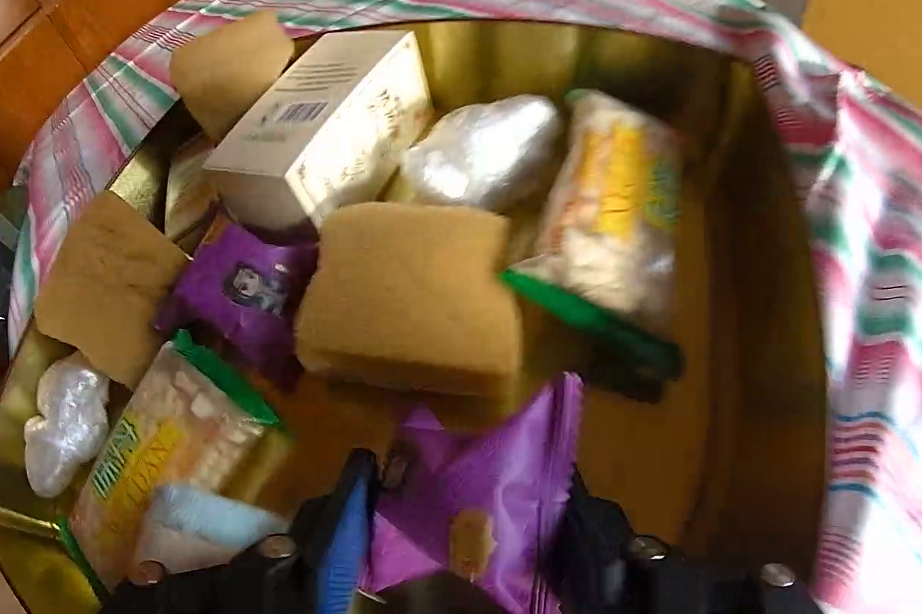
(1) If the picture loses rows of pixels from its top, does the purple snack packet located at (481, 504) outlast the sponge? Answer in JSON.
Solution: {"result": "yes"}
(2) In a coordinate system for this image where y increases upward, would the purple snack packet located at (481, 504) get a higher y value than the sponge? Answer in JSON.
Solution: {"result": "no"}
